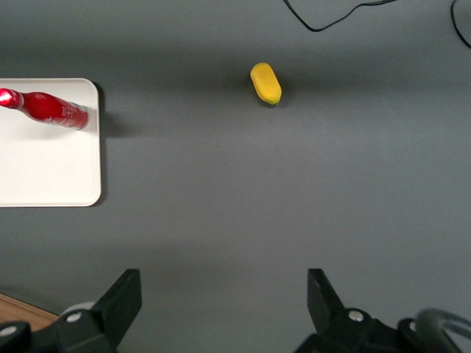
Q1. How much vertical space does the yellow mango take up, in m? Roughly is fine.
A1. 0.05 m

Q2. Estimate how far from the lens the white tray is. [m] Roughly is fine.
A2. 0.59 m

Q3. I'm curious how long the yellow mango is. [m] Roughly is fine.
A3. 0.08 m

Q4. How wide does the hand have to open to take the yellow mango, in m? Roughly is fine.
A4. 0.05 m

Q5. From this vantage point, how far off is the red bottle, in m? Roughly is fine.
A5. 0.46 m

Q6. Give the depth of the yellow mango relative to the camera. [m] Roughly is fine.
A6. 0.55 m

